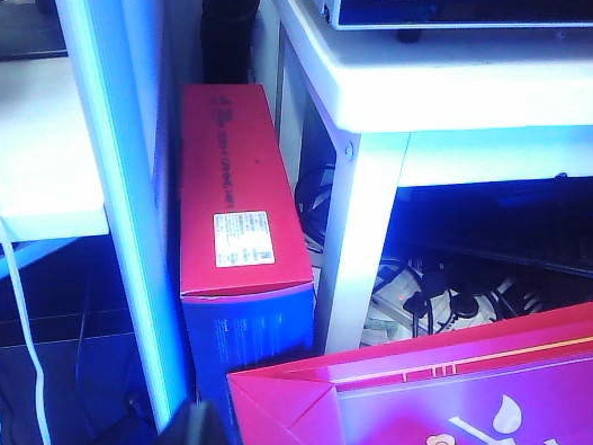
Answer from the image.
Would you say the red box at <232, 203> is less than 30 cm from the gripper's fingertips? no
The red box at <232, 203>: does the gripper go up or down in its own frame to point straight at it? down
